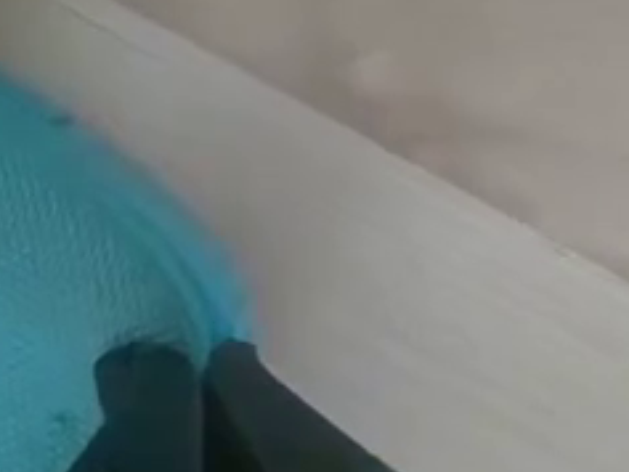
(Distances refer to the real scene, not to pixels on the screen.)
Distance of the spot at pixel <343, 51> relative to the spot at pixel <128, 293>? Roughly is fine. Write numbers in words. Five centimetres.
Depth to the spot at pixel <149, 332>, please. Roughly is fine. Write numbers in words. Twelve centimetres.
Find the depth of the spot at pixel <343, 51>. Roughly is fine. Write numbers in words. Thirteen centimetres.
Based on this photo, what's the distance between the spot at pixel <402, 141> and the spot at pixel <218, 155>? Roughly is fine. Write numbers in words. Three centimetres.
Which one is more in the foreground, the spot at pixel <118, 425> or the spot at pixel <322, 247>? The spot at pixel <118, 425>.
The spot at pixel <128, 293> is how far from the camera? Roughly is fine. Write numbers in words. Twelve centimetres.
